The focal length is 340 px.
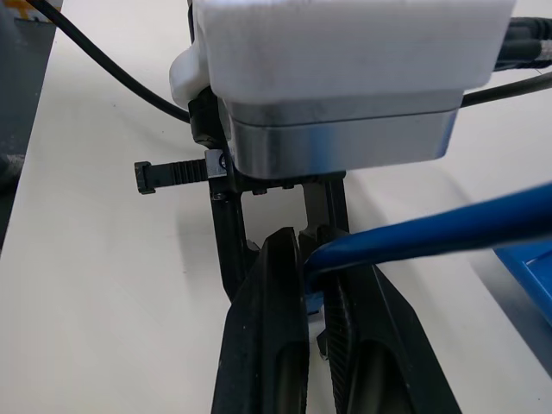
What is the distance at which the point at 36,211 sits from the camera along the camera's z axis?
179 millimetres

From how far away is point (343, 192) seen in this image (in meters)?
0.13

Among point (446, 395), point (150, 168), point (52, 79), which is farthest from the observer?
point (52, 79)

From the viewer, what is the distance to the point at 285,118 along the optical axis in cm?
6.2

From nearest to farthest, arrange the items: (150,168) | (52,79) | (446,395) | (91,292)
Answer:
(446,395) → (150,168) → (91,292) → (52,79)

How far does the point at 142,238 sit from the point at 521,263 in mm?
172

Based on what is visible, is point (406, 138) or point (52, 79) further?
point (52, 79)

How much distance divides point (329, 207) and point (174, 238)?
0.09 m

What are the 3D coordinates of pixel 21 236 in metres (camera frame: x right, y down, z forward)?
(-0.128, 0.013, 0.171)

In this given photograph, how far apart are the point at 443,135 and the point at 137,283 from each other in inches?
5.67

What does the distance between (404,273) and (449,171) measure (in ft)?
0.26

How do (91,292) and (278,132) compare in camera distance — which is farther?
(91,292)

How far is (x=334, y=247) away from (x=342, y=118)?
2.5 cm

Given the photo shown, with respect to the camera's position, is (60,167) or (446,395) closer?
(446,395)

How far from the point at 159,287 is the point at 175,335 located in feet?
0.08

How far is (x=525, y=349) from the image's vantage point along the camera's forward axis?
152 millimetres

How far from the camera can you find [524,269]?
13.6 centimetres

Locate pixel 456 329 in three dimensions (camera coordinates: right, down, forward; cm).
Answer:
(8.6, 5.5, 15.6)

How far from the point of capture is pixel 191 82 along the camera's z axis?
0.360 ft

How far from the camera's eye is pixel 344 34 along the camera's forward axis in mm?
52

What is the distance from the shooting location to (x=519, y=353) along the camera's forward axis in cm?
15.1

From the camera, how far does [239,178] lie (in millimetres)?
119

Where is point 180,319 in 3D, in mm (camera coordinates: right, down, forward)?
(-41, 49, 152)
